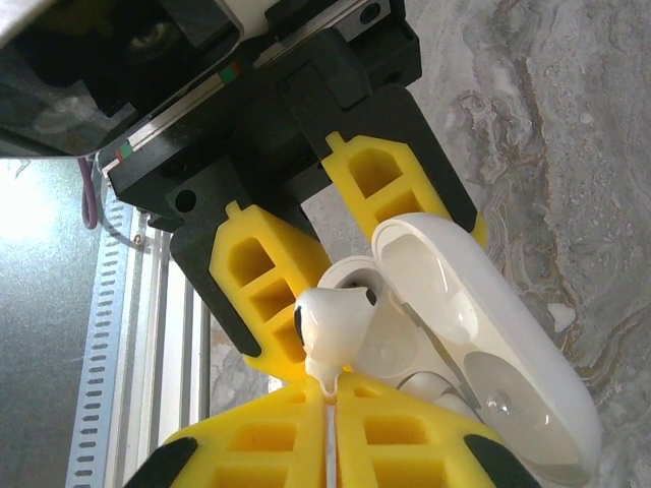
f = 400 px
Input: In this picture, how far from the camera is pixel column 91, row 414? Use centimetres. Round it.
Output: 37 cm.
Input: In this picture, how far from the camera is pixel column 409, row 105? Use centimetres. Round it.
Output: 10 cm.
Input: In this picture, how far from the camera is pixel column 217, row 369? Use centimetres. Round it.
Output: 35 cm.
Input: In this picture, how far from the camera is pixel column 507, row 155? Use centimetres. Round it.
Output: 35 cm.
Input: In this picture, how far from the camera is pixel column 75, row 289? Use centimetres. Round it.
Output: 42 cm.
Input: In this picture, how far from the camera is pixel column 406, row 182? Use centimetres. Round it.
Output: 10 cm.
